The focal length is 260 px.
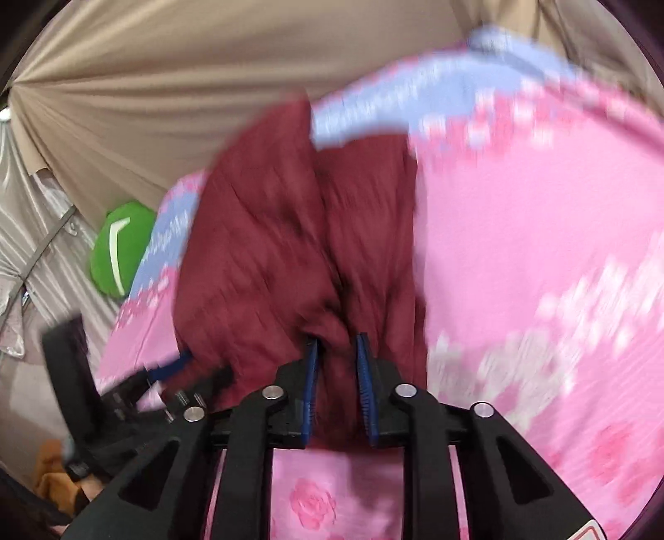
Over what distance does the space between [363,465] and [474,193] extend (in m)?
0.246

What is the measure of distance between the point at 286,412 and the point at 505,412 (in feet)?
0.425

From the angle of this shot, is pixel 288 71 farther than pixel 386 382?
Yes

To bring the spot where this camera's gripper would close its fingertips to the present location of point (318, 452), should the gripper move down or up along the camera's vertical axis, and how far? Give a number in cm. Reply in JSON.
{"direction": "down", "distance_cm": 9.2}

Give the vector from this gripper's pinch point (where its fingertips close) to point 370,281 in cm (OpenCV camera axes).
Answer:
(2.2, -3.6, 3.1)

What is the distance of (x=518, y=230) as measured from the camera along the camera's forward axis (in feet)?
0.545

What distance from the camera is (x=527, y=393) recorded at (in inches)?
4.35

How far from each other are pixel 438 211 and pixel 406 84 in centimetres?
34.8

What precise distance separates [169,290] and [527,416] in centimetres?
61.1

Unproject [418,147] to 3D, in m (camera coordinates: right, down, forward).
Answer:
(0.107, -0.170, 0.285)

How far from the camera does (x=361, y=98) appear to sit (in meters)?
0.427

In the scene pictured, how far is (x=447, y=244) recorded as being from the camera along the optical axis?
0.199 m

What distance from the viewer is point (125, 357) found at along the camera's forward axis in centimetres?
48.2

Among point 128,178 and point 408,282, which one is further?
point 128,178

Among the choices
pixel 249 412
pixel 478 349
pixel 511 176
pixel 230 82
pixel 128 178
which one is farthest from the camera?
pixel 128 178

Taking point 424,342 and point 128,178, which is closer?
point 424,342

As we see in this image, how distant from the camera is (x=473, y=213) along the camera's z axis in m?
0.199

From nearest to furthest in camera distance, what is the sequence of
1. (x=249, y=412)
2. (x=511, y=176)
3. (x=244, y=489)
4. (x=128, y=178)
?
(x=244, y=489) → (x=249, y=412) → (x=511, y=176) → (x=128, y=178)

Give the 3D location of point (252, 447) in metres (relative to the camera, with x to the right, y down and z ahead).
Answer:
(-0.021, 0.043, 0.054)

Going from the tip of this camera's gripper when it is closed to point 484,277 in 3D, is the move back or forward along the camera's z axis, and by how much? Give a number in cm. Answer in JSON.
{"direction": "forward", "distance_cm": 3.7}

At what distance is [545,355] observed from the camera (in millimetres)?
115

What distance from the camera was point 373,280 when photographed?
0.161 metres

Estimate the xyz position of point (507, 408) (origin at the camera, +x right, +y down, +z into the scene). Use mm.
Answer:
(103, 77, 113)

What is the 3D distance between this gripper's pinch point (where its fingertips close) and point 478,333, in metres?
0.097

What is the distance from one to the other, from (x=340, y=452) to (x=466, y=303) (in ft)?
0.454

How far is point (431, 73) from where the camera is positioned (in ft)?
1.119

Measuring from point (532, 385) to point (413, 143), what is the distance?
1.001ft
